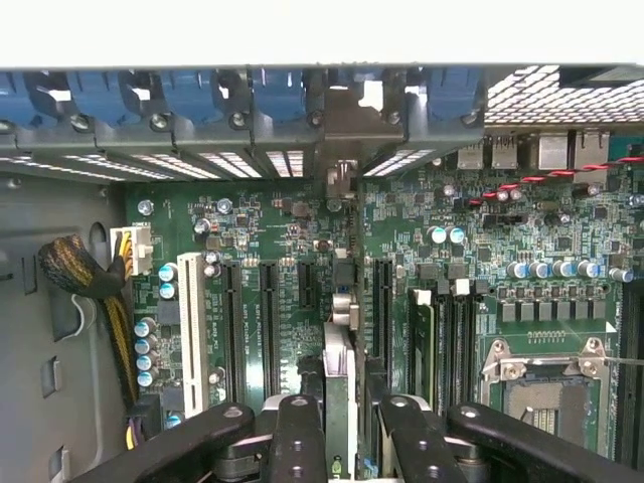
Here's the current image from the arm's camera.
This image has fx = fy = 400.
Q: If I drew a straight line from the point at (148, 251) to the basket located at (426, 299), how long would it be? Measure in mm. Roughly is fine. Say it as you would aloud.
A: Can't see any basket
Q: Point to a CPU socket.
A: (547, 386)
